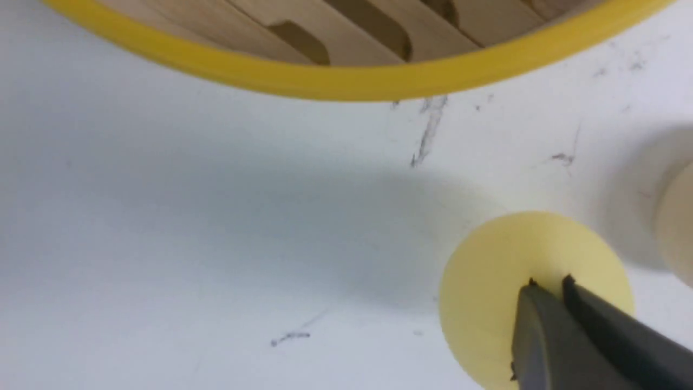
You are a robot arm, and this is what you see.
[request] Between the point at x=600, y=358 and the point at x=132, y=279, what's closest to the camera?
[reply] point at x=600, y=358
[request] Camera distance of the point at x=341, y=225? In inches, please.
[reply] 7.2
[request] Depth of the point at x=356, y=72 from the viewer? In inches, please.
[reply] 3.9
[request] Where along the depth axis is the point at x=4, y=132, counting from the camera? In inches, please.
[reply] 7.2
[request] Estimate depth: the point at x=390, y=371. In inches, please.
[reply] 7.9
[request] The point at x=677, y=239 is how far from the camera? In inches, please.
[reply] 6.0
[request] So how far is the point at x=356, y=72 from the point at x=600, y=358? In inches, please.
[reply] 2.7
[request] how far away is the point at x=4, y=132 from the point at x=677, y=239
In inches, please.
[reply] 9.3
